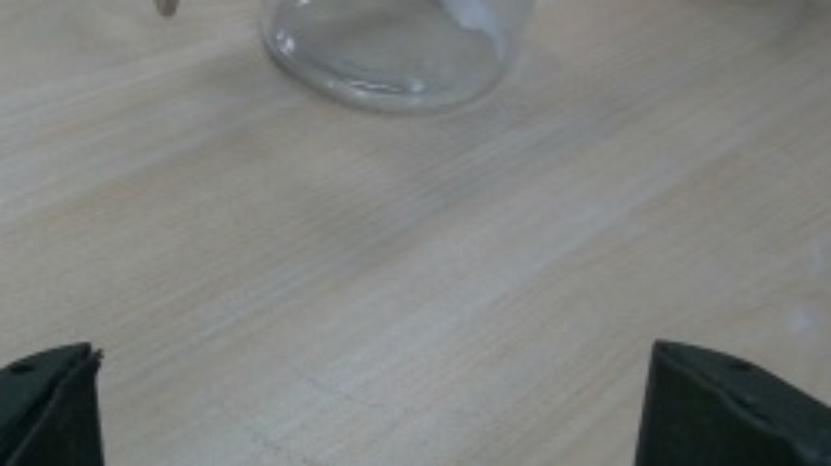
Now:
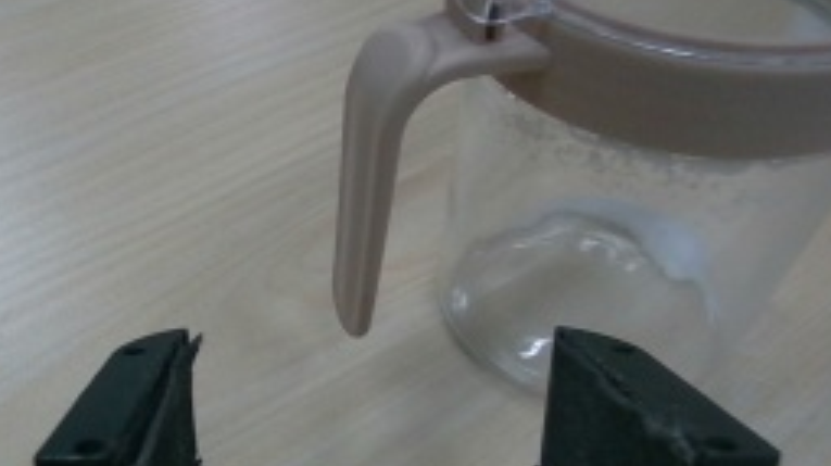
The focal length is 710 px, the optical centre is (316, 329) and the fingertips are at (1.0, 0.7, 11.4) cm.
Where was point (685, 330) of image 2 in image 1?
[476, 64]
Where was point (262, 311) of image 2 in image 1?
[98, 24]
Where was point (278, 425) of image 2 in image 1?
[99, 105]
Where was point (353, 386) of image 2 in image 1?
[173, 82]
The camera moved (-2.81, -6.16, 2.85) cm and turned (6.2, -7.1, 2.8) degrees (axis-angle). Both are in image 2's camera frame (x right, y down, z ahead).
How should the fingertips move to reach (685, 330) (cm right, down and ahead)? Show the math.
Match in image 1: (476, 64)
Lens distortion: small
Corrected for the turn = (476, 64) rotated by (-6.2, 7.1, -2.8) degrees = (553, 131)
Shift in y = 131 - 330 = -199 px
Pixels from centre = 131 - 329 = -198 px
Depth = (focal length · move down - pixels from centre · move ahead) / shift = (710 · (-6.16) - (-198) · 2.85) / (-199) = (-4373.6 - (-564.3)) / (-199) = -3809.3 / (-199) = 19.1 cm
Right of the camera = (x - centre x) · depth / focal length = (685 - 316) · 19.1 / 710 = 9.9 cm
Down from the camera = (y - centre y) · depth / focal length = (330 - 329) · 19.1 / 710 = 0.0 cm
From the fingertips = (right, down, depth) - fingertips = (9.9, 0.0, 19.1) - (1.0, 0.7, 11.4) = (8.9, -0.7, 7.7) cm
Would closing now pinch that exact spot? no
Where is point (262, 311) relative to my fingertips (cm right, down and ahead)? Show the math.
Match in image 1: (98, 24)
Lens distortion: small
Corrected for the turn = (98, 24) rotated by (-6.2, 7.1, -2.8) degrees = (186, 127)
Shift in y = 127 - 311 = -184 px
Pixels from centre = 127 - 329 = -202 px
Depth = (focal length · move down - pixels from centre · move ahead) / shift = (710 · (-6.16) - (-202) · 2.85) / (-184) = (-4373.6 - (-575.7)) / (-184) = -3797.9 / (-184) = 20.6 cm
Right of the camera = (x - centre x) · depth / focal length = (262 - 316) · 20.6 / 710 = -1.6 cm
Down from the camera = (y - centre y) · depth / focal length = (311 - 329) · 20.6 / 710 = -0.5 cm
From the fingertips = (right, down, depth) - fingertips = (-1.6, -0.5, 20.6) - (1.0, 0.7, 11.4) = (-2.6, -1.2, 9.2) cm
Would closing now pinch that exact spot? no
